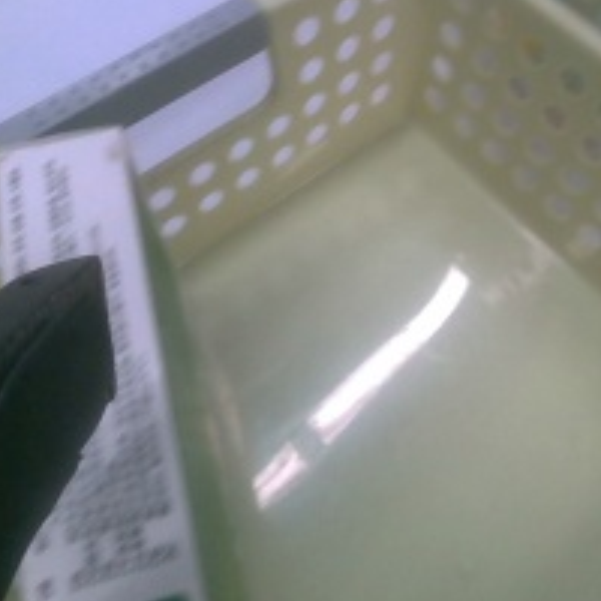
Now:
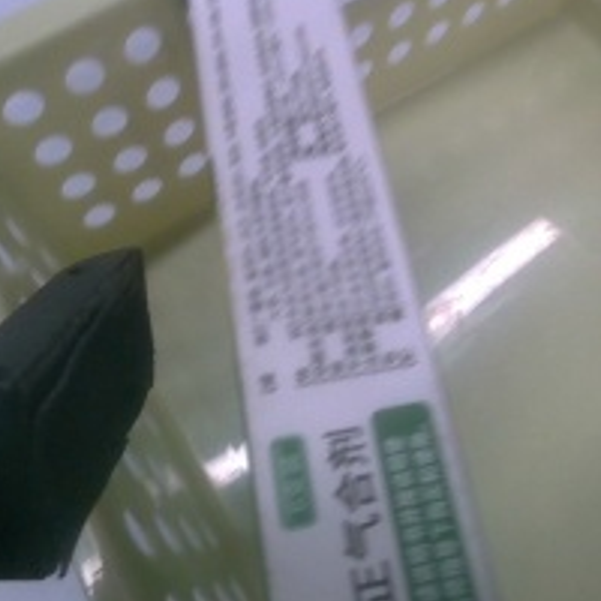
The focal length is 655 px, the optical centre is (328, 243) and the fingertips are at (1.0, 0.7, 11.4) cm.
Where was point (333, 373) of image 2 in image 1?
[104, 573]
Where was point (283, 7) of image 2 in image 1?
[80, 207]
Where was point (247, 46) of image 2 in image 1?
[46, 249]
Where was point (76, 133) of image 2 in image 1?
out of view
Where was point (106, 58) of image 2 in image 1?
out of view
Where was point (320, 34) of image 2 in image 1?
[112, 232]
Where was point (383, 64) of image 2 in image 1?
[233, 191]
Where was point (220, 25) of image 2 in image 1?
[22, 229]
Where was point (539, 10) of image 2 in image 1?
[385, 119]
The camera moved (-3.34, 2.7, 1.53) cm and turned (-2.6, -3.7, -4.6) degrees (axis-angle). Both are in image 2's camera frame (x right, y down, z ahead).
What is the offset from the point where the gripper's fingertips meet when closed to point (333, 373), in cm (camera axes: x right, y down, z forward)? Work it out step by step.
Same point in image 1: (104, 573)
Lens distortion: small
Without the rotation = (104, 573) rotated by (2.6, 3.7, 4.6) degrees = (131, 514)
Parallax in x = 131 - 333 = -202 px
Pixels from centre = 131 - 328 = -197 px
Depth = (focal length * move right - pixels from centre * move ahead) / parallax = (655 * (-3.34) - (-197) * 1.53) / (-202) = (-2187.7 - (-301.41)) / (-202) = -1886.29 / (-202) = 9.3 cm
Right of the camera = (x - centre x) * depth / focal length = (333 - 328) * 9.3 / 655 = 0.1 cm
Down from the camera = (y - centre y) * depth / focal length = (373 - 243) * 9.3 / 655 = 1.8 cm
From the fingertips = (right, down, depth) - fingertips = (0.1, 1.8, 9.3) - (1.0, 0.7, 11.4) = (-0.9, 1.1, -2.1) cm
If I closed now, would that point be between the fingertips? yes
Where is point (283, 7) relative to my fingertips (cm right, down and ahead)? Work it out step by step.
Same point in image 1: (80, 207)
Lens distortion: small
Without the rotation = (80, 207) rotated by (2.6, 3.7, 4.6) degrees = (131, 160)
Parallax in y = 160 - 7 = 153 px
Pixels from centre = 160 - 243 = -83 px
Depth = (focal length * move down - pixels from centre * move ahead) / parallax = (655 * 2.7 - (-83) * 1.53) / 153 = (1768.5 - (-126.99)) / 153 = 1895.49 / 153 = 12.4 cm
Right of the camera = (x - centre x) * depth / focal length = (283 - 328) * 12.4 / 655 = -0.9 cm
Down from the camera = (y - centre y) * depth / focal length = (7 - 243) * 12.4 / 655 = -4.5 cm
From the fingertips = (right, down, depth) - fingertips = (-0.9, -4.5, 12.4) - (1.0, 0.7, 11.4) = (-1.9, -5.2, 1.0) cm
If I closed now, would that point be between the fingertips? no
